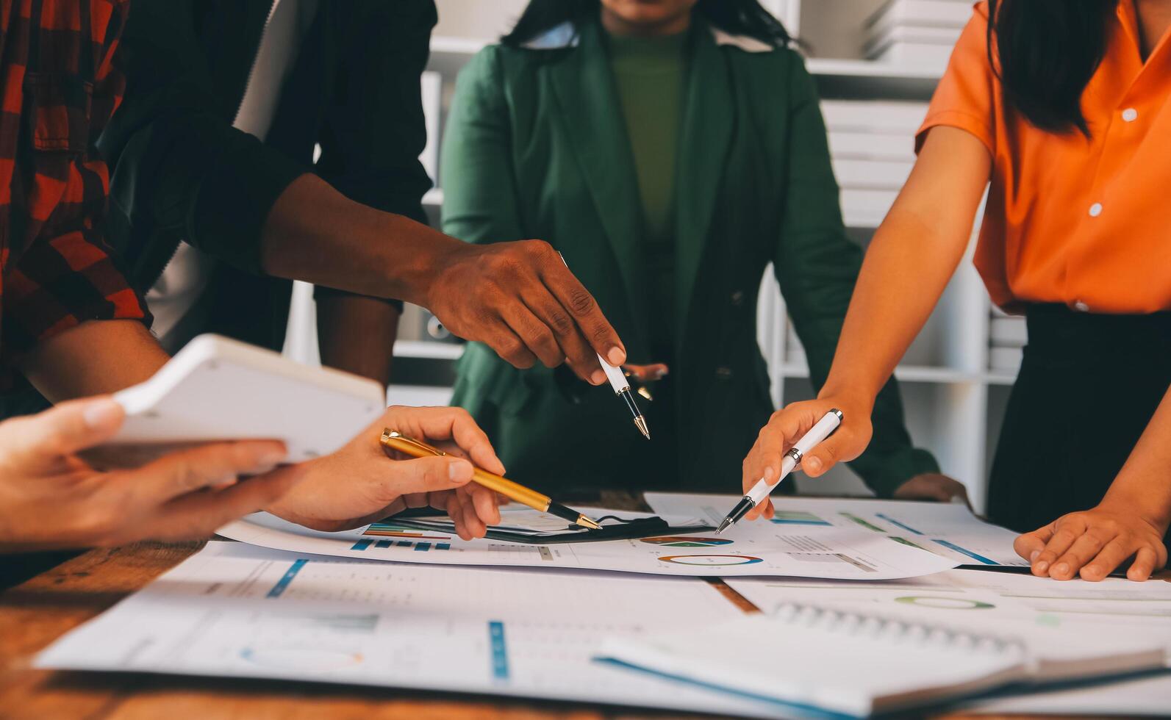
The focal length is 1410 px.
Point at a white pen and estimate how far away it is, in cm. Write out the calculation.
Location: (621, 386)
Opposite edges: (558, 253), (647, 438)
Size in the image = √((647 − 558)² + (438 − 253)²) = 205 px
True size ≈ 12.8 cm
Depth = focal length × true size ÷ size in the image = 1410 × 12.8 ÷ 205 = 88.0 cm
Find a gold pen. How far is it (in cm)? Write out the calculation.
Location: (489, 479)
Opposite edges: (382, 434), (600, 528)
Size in the image = √((600 − 382)² + (528 − 434)²) = 237 px
True size ≈ 13.1 cm
Depth = focal length × true size ÷ size in the image = 1410 × 13.1 ÷ 237 = 77.9 cm
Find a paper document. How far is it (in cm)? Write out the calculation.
Location: (617, 555)
Opposite edges: (219, 532), (951, 561)
Size in the image = √((951 − 219)² + (561 − 532)²) = 733 px
True size ≈ 40.7 cm
Depth = focal length × true size ÷ size in the image = 1410 × 40.7 ÷ 733 = 78.3 cm
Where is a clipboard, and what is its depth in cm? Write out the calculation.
Location: (554, 536)
Opposite edges: (385, 520), (713, 530)
Size in the image = √((713 − 385)² + (530 − 520)²) = 328 px
True size ≈ 19.9 cm
Depth = focal length × true size ÷ size in the image = 1410 × 19.9 ÷ 328 = 85.5 cm
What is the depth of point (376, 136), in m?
1.12
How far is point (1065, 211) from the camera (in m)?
0.98
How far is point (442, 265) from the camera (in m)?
0.89
